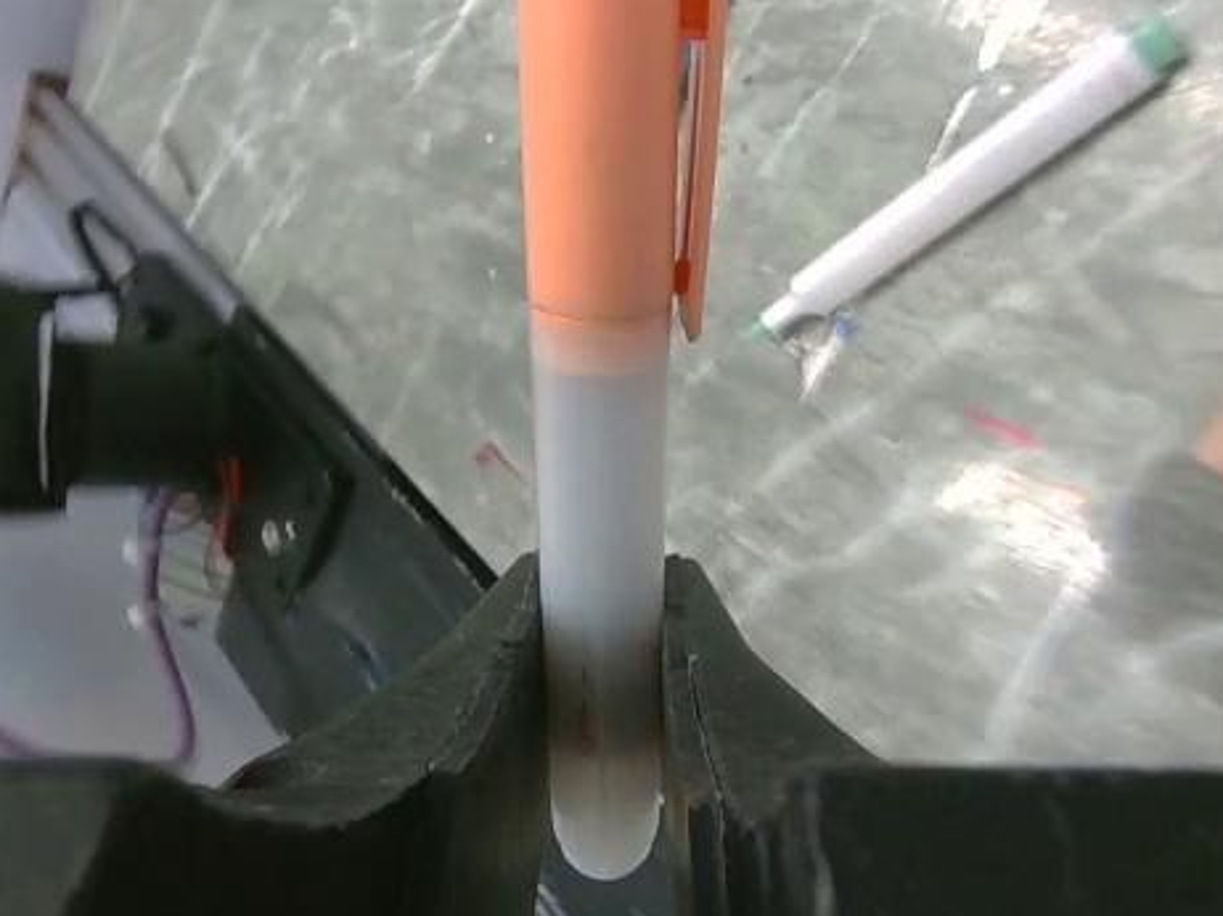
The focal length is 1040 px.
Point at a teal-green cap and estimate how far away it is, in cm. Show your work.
Pixel: (1158, 43)
Opposite edges: (1135, 21), (1180, 66)
Size in the image = √((1180 - 1135)² + (66 - 21)²) = 64 px
Actual size ≈ 1.2 cm
Depth = focal length · actual size / size in the image = 1040 · 1.2 / 64 = 19.5 cm
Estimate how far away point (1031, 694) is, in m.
0.223
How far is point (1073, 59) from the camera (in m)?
0.217
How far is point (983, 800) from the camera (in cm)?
3.3
